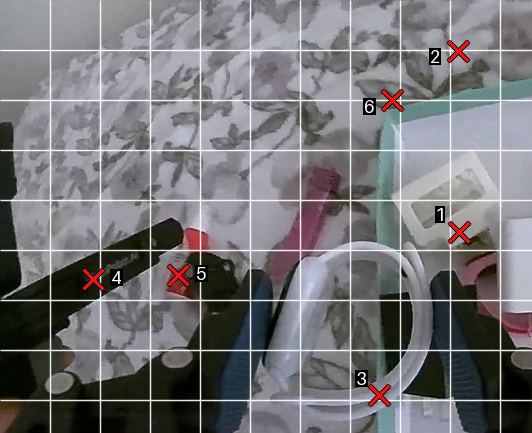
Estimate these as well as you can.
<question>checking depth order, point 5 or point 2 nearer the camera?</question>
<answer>Point 2 is nearer the lens.</answer>
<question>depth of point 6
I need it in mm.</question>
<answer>The depth is 274 millimetres.</answer>
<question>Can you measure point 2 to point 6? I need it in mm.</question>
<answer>Around 62 millimetres.</answer>
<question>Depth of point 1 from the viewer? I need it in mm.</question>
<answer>192 millimetres from the camera.</answer>
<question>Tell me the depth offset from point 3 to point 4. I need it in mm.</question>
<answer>Looks like 63 millimetres.</answer>
